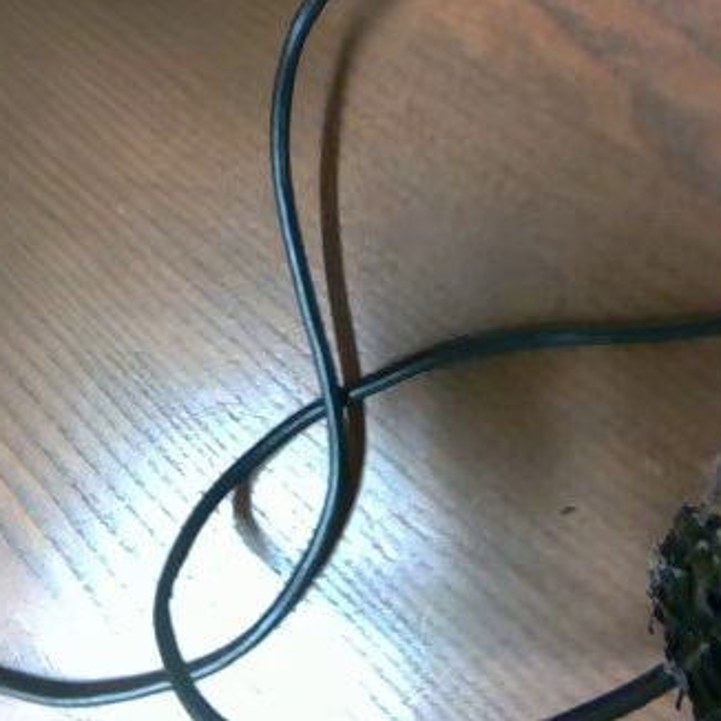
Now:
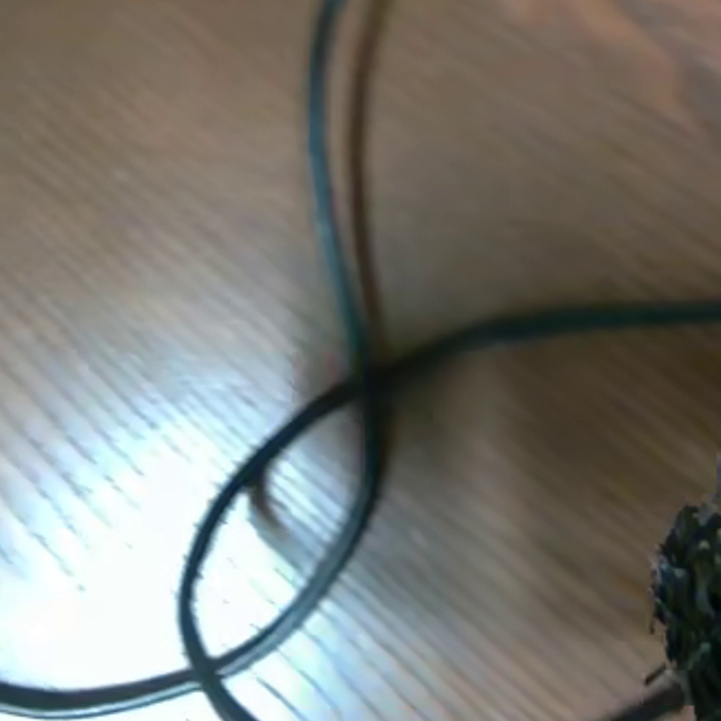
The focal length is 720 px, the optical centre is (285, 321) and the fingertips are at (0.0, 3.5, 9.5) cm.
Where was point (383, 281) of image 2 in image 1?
[352, 304]
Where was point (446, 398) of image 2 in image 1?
[411, 415]
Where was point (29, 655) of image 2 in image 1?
[42, 647]
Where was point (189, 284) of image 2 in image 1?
[181, 308]
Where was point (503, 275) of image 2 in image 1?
[462, 296]
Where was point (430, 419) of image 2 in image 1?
[396, 435]
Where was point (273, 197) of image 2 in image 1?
[255, 227]
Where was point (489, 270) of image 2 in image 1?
[450, 292]
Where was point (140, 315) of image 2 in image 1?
[139, 336]
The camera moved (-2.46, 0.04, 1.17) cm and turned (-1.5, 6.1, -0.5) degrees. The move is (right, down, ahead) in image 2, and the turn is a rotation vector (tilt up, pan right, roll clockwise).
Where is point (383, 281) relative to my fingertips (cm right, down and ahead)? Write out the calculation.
Match in image 1: (352, 304)
Lens distortion: small
Corrected for the turn = (352, 304) rotated by (1.5, -6.1, 0.5) degrees = (275, 285)
Shift in x = 275 - 383 = -108 px
Pixels from centre = 275 - 285 = -10 px
Depth = (focal length * move right - pixels from centre * move ahead) / shift = (720 * (-2.46) - (-10) * 1.17) / (-108) = (-1771.2 - (-11.7)) / (-108) = -1759.5 / (-108) = 16.3 cm
Right of the camera = (x - centre x) * depth / focal length = (383 - 285) * 16.3 / 720 = 2.2 cm
Down from the camera = (y - centre y) * depth / focal length = (281 - 321) * 16.3 / 720 = -0.9 cm
Offset = (right, down, depth) - fingertips = (2.2, -0.9, 16.3) - (0.0, 3.5, 9.5) = (2.2, -4.4, 6.8) cm
Would closing now pinch that exact spot? no
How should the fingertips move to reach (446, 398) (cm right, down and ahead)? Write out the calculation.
Match in image 1: (411, 415)
Lens distortion: small
Corrected for the turn = (411, 415) rotated by (1.5, -6.1, 0.5) degrees = (332, 396)
Shift in x = 332 - 446 = -114 px
Pixels from centre = 332 - 285 = 47 px
Depth = (focal length * move right - pixels from centre * move ahead) / shift = (720 * (-2.46) - 47 * 1.17) / (-114) = (-1771.2 - 54.99) / (-114) = -1826.19 / (-114) = 16.0 cm
Right of the camera = (x - centre x) * depth / focal length = (446 - 285) * 16.0 / 720 = 3.6 cm
Down from the camera = (y - centre y) * depth / focal length = (398 - 321) * 16.0 / 720 = 1.7 cm
Offset = (right, down, depth) - fingertips = (3.6, 1.7, 16.0) - (0.0, 3.5, 9.5) = (3.6, -1.8, 6.5) cm
Would closing now pinch that exact spot? no
